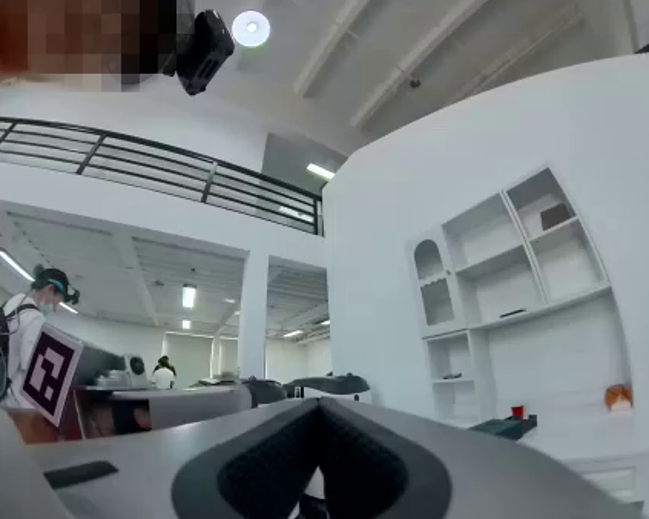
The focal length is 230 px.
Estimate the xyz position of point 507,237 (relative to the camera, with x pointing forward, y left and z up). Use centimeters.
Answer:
(113.4, -105.4, 14.5)

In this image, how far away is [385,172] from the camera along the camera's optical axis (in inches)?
88.38

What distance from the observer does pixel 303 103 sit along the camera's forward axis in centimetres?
442.2

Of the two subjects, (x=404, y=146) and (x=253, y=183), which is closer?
(x=404, y=146)

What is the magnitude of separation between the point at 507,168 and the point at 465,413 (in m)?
1.52

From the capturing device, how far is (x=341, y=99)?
4.47 m

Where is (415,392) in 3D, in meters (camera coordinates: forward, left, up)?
(1.393, -0.632, -0.917)

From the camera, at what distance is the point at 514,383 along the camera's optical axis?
891 mm

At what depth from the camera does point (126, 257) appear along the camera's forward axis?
245.3 cm

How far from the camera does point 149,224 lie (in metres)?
1.88

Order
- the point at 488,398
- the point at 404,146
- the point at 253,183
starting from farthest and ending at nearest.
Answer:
the point at 253,183 → the point at 404,146 → the point at 488,398

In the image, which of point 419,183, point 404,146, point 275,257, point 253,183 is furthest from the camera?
point 253,183

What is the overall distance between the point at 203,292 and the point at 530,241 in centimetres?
413.7

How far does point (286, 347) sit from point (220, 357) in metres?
1.84

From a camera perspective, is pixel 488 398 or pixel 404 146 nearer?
pixel 488 398

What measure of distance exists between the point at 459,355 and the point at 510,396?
374mm

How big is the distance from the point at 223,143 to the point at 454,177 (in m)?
3.30

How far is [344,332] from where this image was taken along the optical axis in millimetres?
2198

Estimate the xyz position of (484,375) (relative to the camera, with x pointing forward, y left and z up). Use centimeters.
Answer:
(94.1, -80.8, -57.4)

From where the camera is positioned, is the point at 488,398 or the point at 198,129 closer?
the point at 488,398

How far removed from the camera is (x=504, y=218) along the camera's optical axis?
1.17 m

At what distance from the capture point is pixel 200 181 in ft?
8.44

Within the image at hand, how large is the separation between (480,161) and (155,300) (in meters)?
5.25
